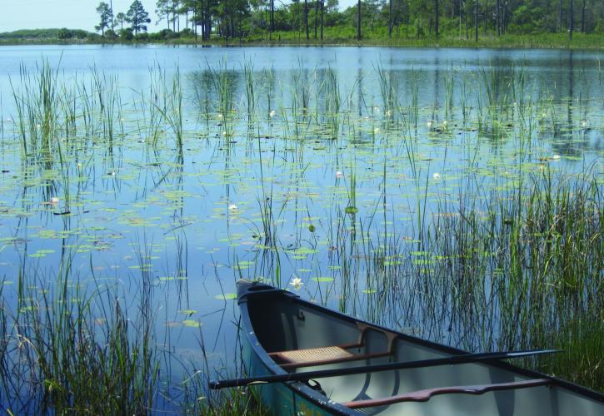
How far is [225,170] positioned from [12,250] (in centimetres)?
327

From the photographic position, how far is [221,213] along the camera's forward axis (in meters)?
7.05

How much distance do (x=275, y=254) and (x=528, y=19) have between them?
69.3 metres

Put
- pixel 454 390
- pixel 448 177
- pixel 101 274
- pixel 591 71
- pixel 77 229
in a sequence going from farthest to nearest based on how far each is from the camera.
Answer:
pixel 591 71 → pixel 448 177 → pixel 77 229 → pixel 101 274 → pixel 454 390

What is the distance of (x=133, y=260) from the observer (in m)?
5.79

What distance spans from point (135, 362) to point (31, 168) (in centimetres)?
552

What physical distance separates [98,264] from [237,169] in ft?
11.1

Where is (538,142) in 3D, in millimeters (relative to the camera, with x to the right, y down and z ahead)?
(3107, -859, 10172)

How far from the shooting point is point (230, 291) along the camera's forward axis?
5.30m

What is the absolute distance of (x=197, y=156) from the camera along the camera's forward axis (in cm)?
966

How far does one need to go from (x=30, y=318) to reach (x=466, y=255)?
279cm

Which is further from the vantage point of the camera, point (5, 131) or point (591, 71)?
point (591, 71)

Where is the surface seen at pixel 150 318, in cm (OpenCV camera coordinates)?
(-92, 67, 468)

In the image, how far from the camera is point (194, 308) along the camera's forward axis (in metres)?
4.97

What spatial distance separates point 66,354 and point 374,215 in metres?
3.71

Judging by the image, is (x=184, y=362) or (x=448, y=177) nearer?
(x=184, y=362)

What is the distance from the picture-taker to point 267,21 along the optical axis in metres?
76.4

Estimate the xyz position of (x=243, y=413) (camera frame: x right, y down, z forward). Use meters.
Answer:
(-0.25, 0.90, 3.38)

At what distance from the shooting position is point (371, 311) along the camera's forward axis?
488 centimetres

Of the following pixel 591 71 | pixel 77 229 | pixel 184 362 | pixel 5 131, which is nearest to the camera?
pixel 184 362

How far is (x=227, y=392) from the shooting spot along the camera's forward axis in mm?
3676

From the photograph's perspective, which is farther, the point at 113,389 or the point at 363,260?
the point at 363,260

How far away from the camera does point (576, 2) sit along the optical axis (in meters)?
74.5
